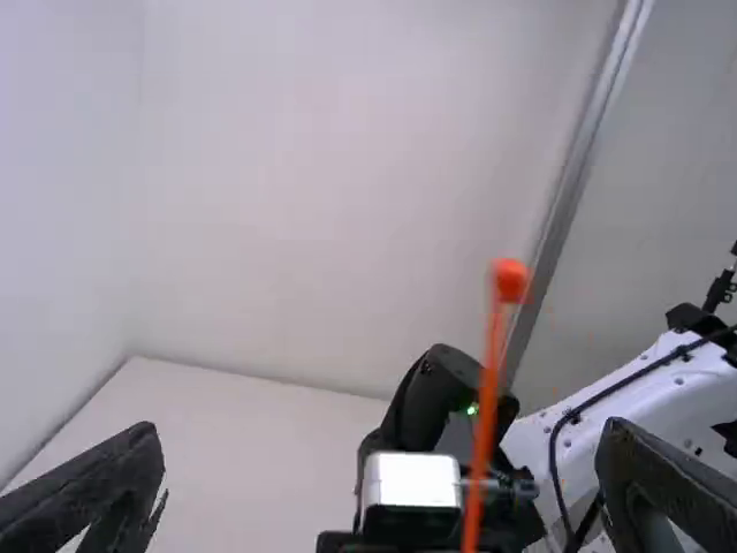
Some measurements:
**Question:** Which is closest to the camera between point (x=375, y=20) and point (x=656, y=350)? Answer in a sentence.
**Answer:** Point (x=656, y=350) is in front.

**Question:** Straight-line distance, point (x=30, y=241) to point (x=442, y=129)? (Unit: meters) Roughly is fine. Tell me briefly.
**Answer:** Around 0.66 m.

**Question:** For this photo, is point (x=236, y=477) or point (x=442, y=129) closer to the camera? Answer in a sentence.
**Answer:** The closer one is point (x=236, y=477).

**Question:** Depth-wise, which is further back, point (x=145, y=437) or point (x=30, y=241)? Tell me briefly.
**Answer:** point (x=30, y=241)

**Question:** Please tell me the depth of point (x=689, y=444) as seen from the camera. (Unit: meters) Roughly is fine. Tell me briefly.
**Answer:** Close to 0.37 m.

